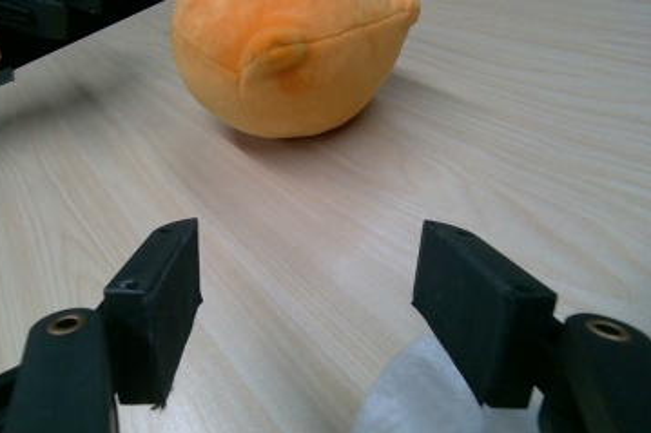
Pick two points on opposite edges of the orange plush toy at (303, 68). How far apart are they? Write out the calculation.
Actual span ~ 11.9 cm
Edge pixels: (178, 68), (390, 68)
Span in the image = 390 - 178 = 212 px
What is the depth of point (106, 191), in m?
0.27
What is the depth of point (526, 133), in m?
0.22
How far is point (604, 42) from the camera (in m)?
0.26
